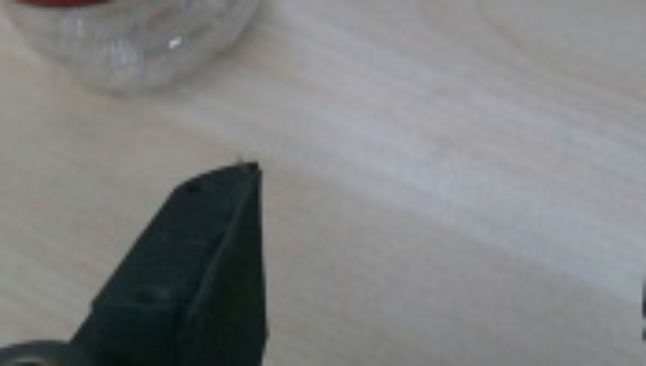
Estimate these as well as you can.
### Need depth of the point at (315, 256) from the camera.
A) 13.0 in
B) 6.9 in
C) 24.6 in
B) 6.9 in

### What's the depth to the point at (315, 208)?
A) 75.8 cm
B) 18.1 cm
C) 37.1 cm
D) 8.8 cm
B) 18.1 cm

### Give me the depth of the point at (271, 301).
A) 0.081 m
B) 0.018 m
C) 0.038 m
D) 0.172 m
D) 0.172 m

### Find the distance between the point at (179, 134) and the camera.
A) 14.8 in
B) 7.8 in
B) 7.8 in

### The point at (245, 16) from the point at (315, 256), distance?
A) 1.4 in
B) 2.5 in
B) 2.5 in

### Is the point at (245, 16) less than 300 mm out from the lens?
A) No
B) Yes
B) Yes

